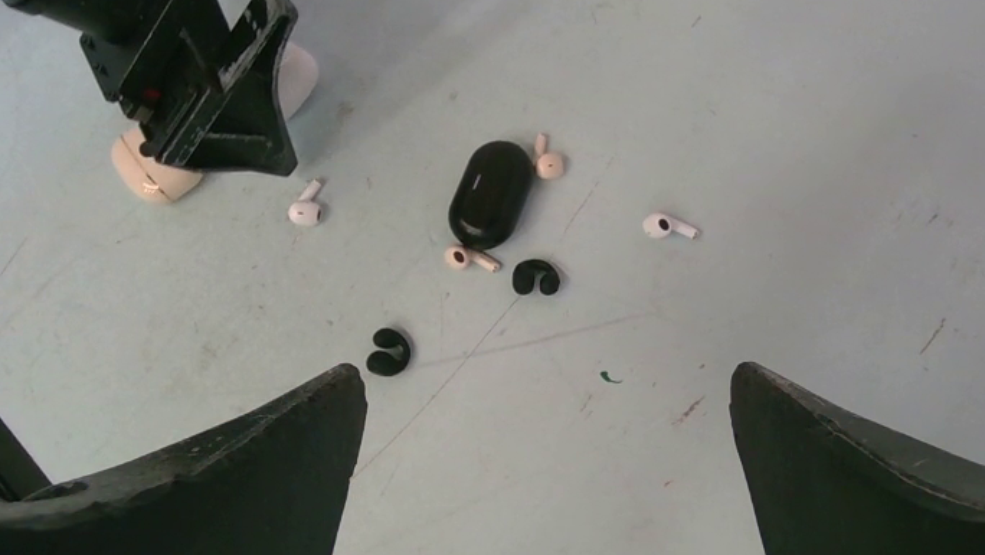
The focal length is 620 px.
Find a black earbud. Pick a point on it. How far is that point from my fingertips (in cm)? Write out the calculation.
Where the fingertips would meet: at (543, 377), depth ≈ 14.9 cm
Black earbud: at (390, 359), depth ≈ 33.9 cm
Ahead = object depth - fingertip depth = 33.9 - 14.9 = 19.0 cm
Right of the fingertips ≈ -8.4 cm
Down from the fingertips ≈ 1.4 cm
Straight-line distance = sqrt(ahead^2 + right^2 + down^2) = sqrt(19.0^2 + (-8.4)^2 + 1.4^2) = 20.8 cm
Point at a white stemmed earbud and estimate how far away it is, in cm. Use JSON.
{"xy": [306, 208], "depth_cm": 36.5}
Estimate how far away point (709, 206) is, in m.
0.366
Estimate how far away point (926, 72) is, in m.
0.385
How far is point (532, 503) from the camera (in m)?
0.324
